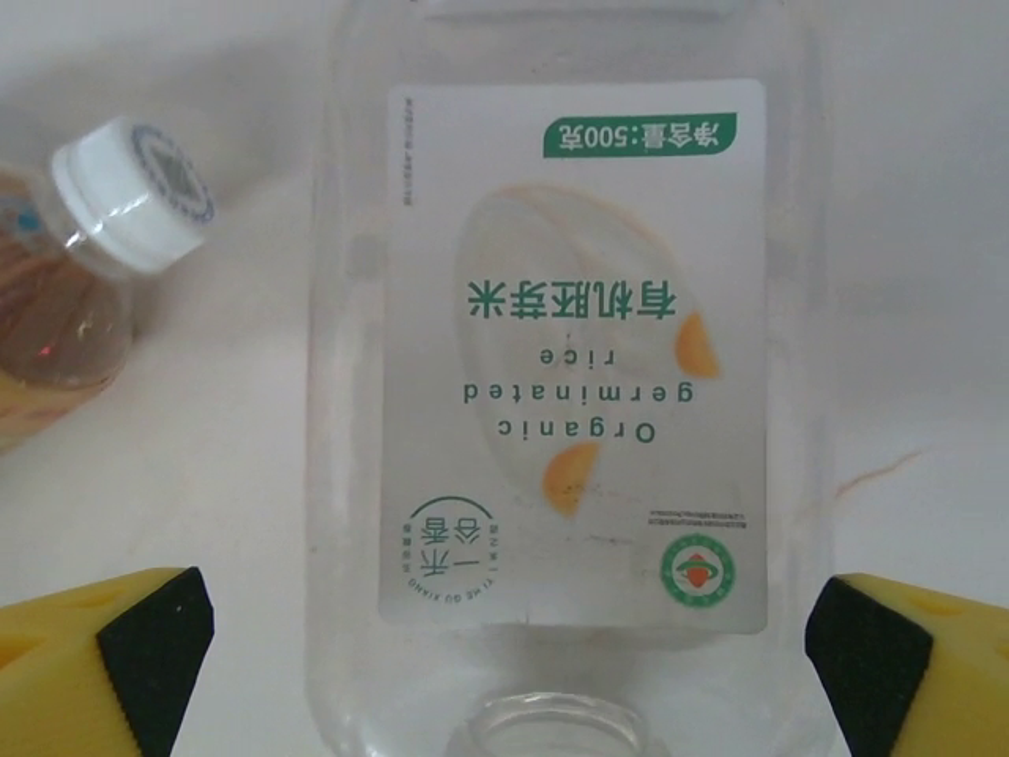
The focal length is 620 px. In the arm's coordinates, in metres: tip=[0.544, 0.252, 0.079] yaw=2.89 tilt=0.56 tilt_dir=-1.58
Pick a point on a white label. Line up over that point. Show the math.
White label: pixel (573, 453)
Going straight down, the gripper lands at: (545, 533)
Gap right in the image ~ 0.006 m
Gap up in the image ~ 0.019 m
Image right, in the arm's axes = (cos(yaw), sin(yaw)) = (cos(2.89), sin(2.89)) = (-0.969, 0.249)
Image up, in the arm's axes = (-sin(yaw), cos(yaw)) = (-0.249, -0.969)
Move = gap right * image right + gap up * image up = 0.006 * (-0.969, 0.249) + 0.019 * (-0.249, -0.969) = (-0.011, -0.017) m
New position = tip + move = (0.544, 0.252) + (-0.011, -0.017) = (0.533, 0.235) m
Distance to move = sqrt((-0.011)**2 + (-0.017)**2) = 0.02025 m
Lined up already (within 0.02 m)? 0.02025 >= 0.02, so no
